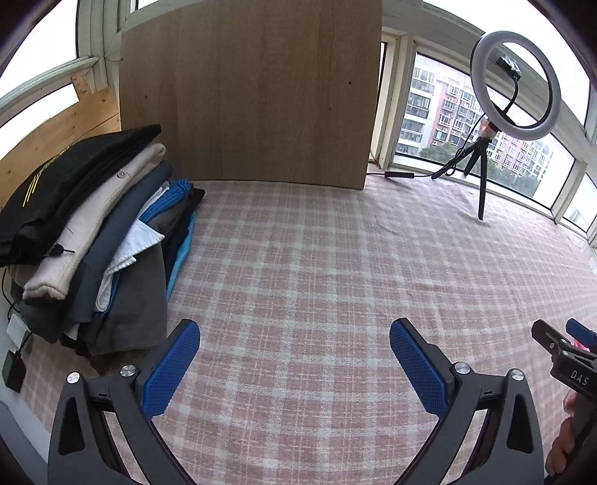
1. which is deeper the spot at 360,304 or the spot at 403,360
The spot at 360,304.
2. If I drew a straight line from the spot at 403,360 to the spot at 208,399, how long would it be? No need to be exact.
0.20 meters.
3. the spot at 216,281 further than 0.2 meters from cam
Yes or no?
Yes.
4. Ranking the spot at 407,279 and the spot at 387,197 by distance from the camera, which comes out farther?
The spot at 387,197.
